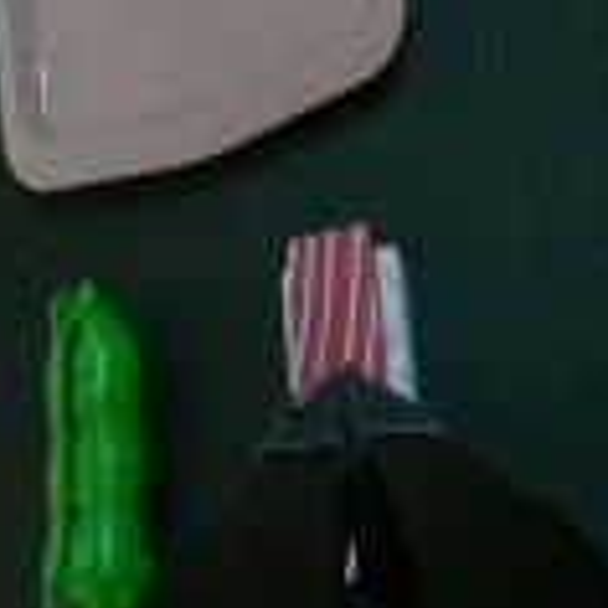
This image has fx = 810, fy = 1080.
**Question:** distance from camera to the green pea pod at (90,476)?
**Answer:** Roughly 9.2 inches.

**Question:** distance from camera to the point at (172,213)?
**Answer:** Roughly 10.2 inches.

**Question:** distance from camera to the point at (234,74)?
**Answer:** Roughly 10.2 inches.

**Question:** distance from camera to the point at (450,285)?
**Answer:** Roughly 9.4 inches.

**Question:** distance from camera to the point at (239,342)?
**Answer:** Roughly 9.8 inches.

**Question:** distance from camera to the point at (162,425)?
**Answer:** Roughly 9.8 inches.

